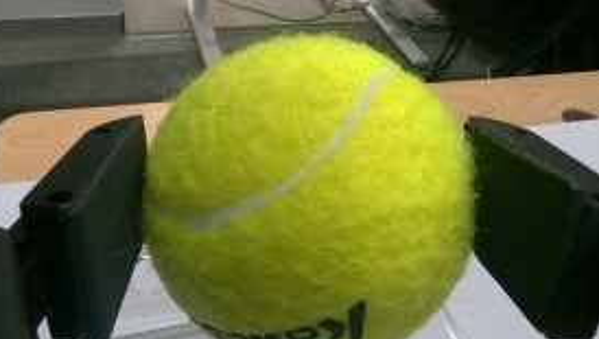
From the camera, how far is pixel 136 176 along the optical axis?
0.331 feet

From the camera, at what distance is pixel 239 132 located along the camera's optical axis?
0.277ft

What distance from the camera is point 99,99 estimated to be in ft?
4.628

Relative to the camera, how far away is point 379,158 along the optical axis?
0.271 ft

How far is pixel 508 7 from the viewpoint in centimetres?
177.7

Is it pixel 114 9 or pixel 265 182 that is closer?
pixel 265 182

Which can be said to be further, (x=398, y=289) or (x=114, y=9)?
(x=114, y=9)

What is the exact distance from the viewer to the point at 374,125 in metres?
0.084

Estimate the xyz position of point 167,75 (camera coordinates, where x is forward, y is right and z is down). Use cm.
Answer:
(156.4, -44.0, -31.1)

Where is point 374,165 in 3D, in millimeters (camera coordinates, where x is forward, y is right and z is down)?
(82, 13, -1)

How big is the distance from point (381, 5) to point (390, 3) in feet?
0.130

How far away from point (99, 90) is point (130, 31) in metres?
0.362

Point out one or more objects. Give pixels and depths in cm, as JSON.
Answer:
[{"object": "tennis ball", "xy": [307, 195], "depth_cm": 8.0}]

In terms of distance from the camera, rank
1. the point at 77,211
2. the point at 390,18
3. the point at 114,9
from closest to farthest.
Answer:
the point at 77,211 < the point at 114,9 < the point at 390,18

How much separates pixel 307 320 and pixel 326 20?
2.034m

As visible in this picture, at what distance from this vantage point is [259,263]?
82 millimetres

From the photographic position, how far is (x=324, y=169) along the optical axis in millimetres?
80

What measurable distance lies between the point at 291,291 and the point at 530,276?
45mm
